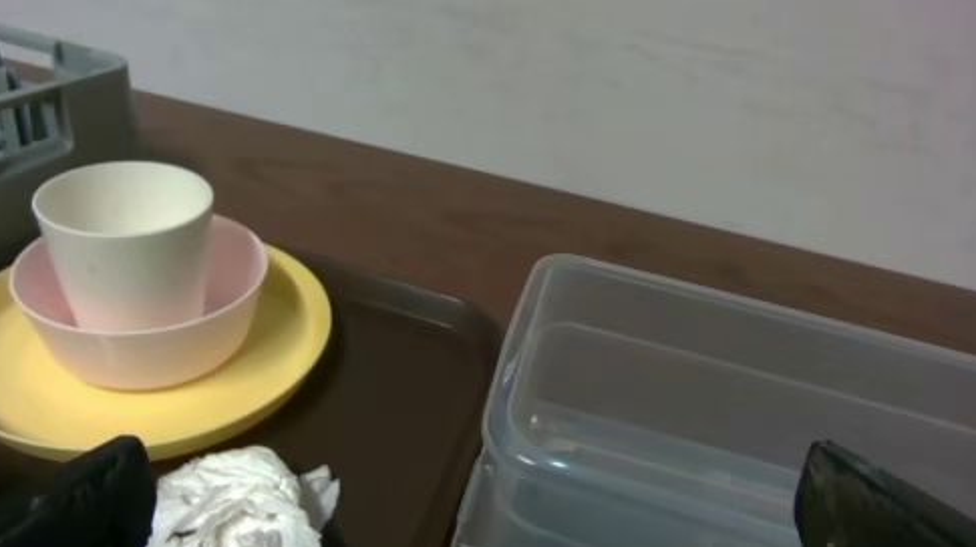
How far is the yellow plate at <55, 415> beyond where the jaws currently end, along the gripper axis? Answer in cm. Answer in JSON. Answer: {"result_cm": 16.5}
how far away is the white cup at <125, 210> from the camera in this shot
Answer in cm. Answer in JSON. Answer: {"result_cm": 32.1}
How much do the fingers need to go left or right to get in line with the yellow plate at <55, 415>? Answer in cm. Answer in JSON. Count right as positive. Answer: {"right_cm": -18.8}
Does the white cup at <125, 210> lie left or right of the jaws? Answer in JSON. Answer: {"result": "left"}
